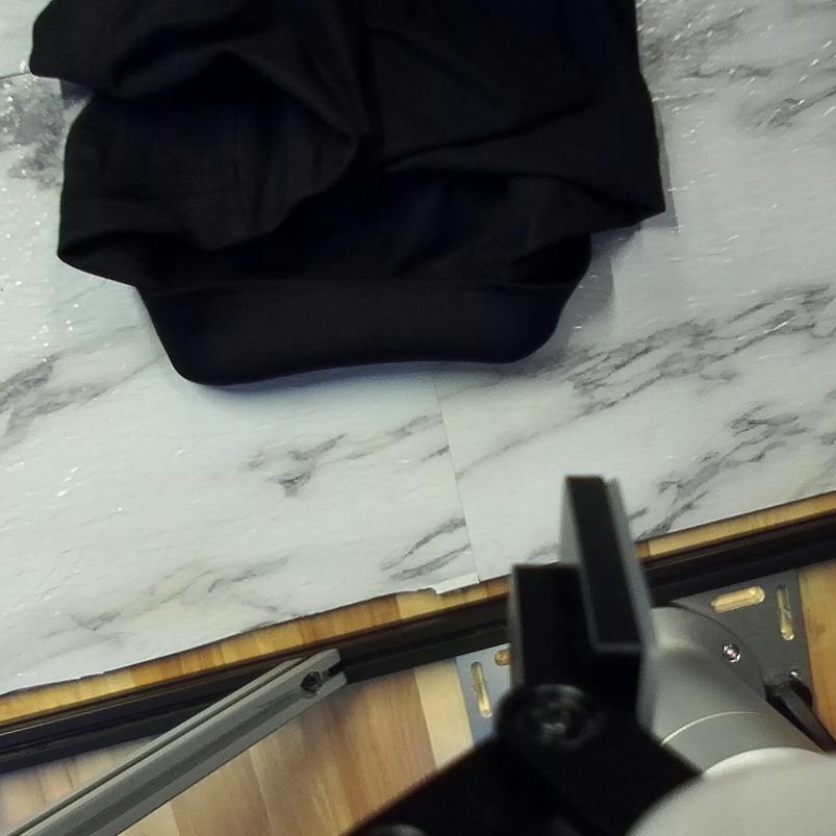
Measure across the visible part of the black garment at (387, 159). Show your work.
True span ≈ 26.2 cm
Endpoints: (67, 159), (657, 159)
Apparent span = 657 − 67 = 590 px
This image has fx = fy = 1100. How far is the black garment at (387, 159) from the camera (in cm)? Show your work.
Distance from the camera = focal length × true span / apparent span = 1100 × 26.2 / 590 = 48.8 cm
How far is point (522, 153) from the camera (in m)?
0.486
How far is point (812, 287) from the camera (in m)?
0.553
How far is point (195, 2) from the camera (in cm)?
45.4
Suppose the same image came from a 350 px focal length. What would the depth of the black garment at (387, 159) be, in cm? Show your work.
Distance from the camera = focal length × true span / apparent span = 350 × 26.2 / 590 = 15.5 cm
